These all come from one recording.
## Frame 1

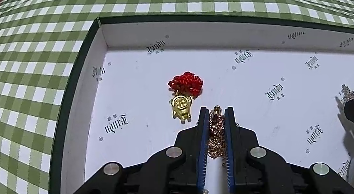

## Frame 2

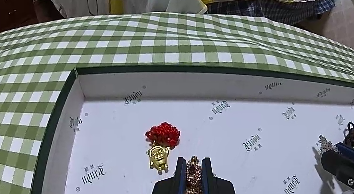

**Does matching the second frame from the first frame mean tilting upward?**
Yes

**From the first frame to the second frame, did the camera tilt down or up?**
Up

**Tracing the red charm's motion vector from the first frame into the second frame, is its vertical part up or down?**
Down

